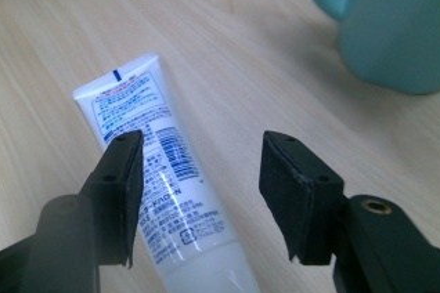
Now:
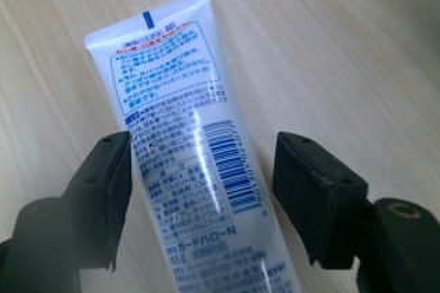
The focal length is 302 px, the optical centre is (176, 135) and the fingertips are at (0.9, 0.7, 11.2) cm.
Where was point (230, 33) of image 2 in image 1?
[174, 78]
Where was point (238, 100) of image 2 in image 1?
[183, 118]
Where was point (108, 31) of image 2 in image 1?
[89, 85]
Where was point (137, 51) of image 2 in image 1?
[110, 96]
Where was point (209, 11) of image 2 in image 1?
[157, 64]
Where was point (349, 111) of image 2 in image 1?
[261, 117]
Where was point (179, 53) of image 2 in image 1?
[137, 91]
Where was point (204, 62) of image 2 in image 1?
[154, 94]
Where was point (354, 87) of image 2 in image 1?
[262, 101]
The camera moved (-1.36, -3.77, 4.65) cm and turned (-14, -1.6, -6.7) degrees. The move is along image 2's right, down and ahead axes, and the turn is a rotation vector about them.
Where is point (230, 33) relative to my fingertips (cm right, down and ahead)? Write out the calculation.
Same point in image 1: (174, 78)
Lens distortion: small
With the camera's turn undone = (174, 78) rotated by (14, 1.6, 6.7) degrees = (194, -3)
Disparity in x = 194 − 230 = -36 px
Pixels from centre = 194 − 176 = 18 px
Depth = (focal length × move right − pixels from centre × move ahead) / disparity = (302 × (-1.36) − 18 × 4.65) / (-36) = (-410.72 − 83.7) / (-36) = -494.42 / (-36) = 13.7 cm
Right of the camera = (x − centre x) × depth / focal length = (230 − 176) × 13.7 / 302 = 2.4 cm
Down from the camera = (y − centre y) × depth / focal length = (33 − 135) × 13.7 / 302 = -4.6 cm
From the fingertips = (right, down, depth) − fingertips = (2.4, -4.6, 13.7) − (0.9, 0.7, 11.2) = (1.5, -5.3, 2.5) cm
Would closing now pinch that exact spot? no
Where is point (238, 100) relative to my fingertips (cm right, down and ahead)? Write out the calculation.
Same point in image 1: (183, 118)
Lens distortion: small
With the camera's turn undone = (183, 118) rotated by (14, 1.6, 6.7) degrees = (198, 43)
Disparity in y = 43 − 100 = -57 px
Pixels from centre = 43 − 135 = -92 px
Depth = (focal length × move down − pixels from centre × move ahead) / disparity = (302 × (-3.77) − (-92) × 4.65) / (-57) = (-1138.54 − (-427.8)) / (-57) = -710.74 / (-57) = 12.5 cm
Right of the camera = (x − centre x) × depth / focal length = (238 − 176) × 12.5 / 302 = 2.6 cm
Down from the camera = (y − centre y) × depth / focal length = (100 − 135) × 12.5 / 302 = -1.4 cm
From the fingertips = (right, down, depth) − fingertips = (2.6, -1.4, 12.5) − (0.9, 0.7, 11.2) = (1.7, -2.1, 1.3) cm
Would closing now pinch that exact spot? no
